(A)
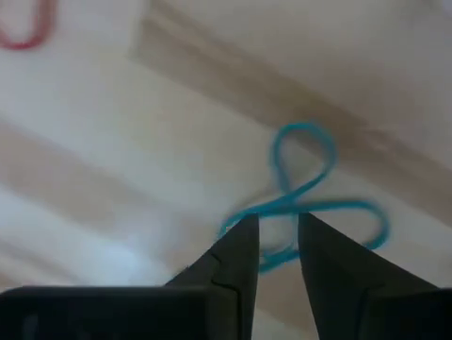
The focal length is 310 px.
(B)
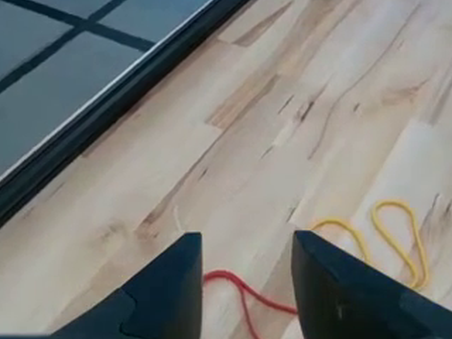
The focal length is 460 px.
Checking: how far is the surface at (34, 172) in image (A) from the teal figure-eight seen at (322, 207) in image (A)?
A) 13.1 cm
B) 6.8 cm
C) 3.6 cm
A

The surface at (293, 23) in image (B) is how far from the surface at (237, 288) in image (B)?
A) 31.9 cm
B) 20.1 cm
A

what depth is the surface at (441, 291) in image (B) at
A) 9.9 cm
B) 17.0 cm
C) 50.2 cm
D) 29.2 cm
D

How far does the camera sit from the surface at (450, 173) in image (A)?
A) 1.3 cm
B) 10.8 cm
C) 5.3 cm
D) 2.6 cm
B

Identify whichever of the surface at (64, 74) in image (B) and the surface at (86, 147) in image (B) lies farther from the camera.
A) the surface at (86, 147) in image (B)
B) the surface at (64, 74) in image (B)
B

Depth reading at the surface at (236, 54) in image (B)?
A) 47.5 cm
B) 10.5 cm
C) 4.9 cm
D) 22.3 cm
A

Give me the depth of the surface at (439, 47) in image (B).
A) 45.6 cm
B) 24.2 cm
A

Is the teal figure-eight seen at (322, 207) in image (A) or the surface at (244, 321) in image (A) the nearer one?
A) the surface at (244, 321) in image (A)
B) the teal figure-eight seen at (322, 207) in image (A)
A

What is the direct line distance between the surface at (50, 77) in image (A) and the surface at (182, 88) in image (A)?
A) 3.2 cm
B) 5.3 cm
B

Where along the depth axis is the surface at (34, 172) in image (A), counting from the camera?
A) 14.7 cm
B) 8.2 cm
A

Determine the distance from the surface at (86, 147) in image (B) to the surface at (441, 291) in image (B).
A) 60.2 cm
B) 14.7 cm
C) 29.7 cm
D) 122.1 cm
C

